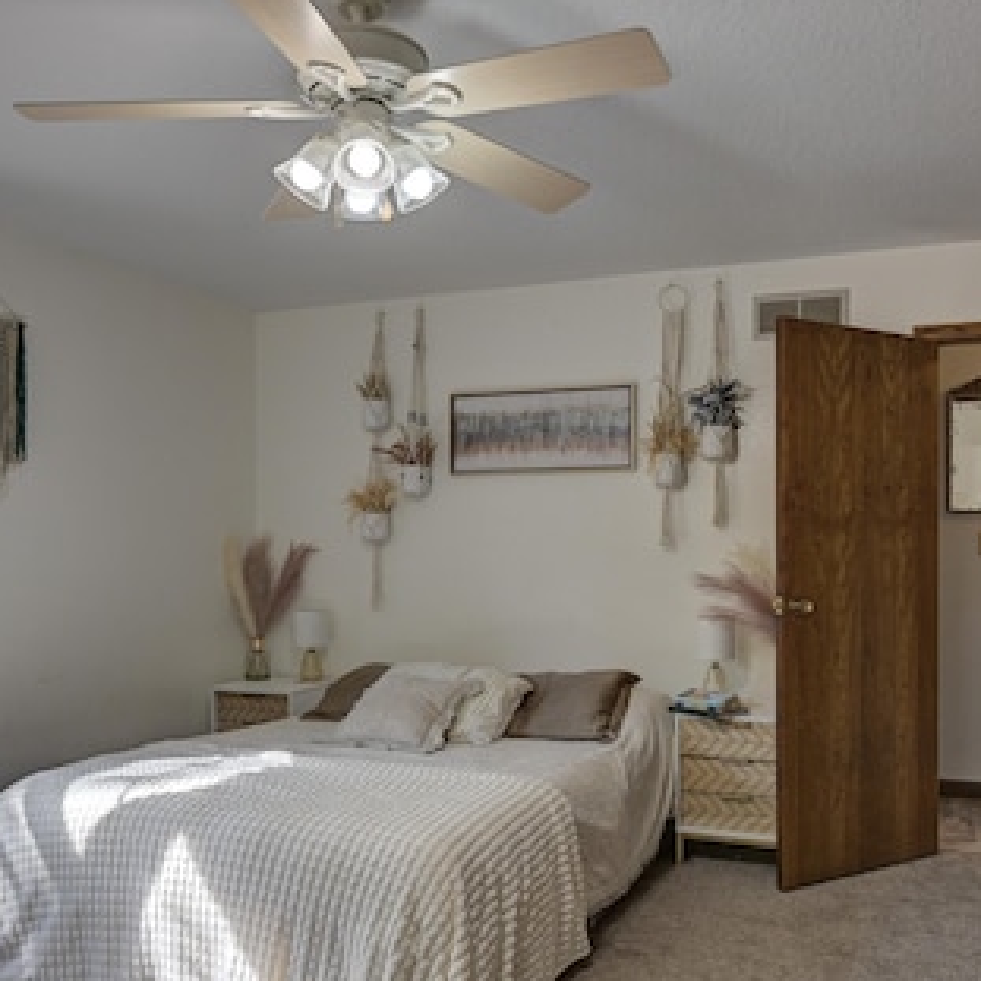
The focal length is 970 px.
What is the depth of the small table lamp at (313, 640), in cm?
461.3
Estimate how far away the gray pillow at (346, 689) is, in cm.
414.1
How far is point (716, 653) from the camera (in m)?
3.96
